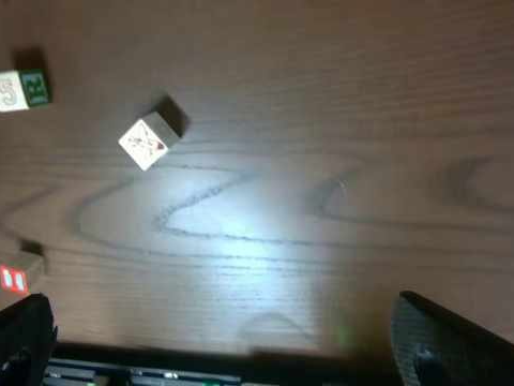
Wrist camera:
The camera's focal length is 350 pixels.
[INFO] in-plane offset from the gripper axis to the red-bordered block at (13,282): Left 21 cm, then down 16 cm.
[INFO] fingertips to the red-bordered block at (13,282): 34 cm.
